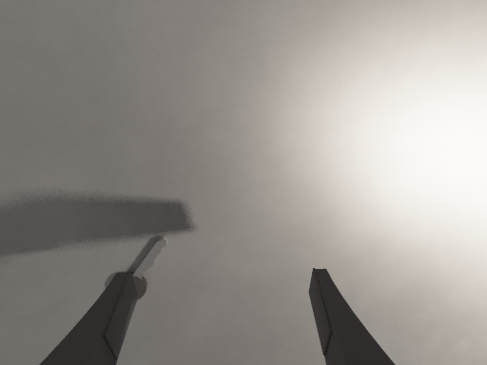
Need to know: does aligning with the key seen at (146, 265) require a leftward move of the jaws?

Yes

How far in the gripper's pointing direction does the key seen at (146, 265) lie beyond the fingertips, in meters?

Close to 0.029 meters.

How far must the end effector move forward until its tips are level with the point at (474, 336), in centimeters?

4.8 centimeters along the approach axis.

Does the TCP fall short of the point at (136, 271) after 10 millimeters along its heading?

Yes

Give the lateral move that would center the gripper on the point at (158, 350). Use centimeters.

From here, 5.0 centimeters left.

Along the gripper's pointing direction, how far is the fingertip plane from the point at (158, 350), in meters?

I'd say 0.017 meters.

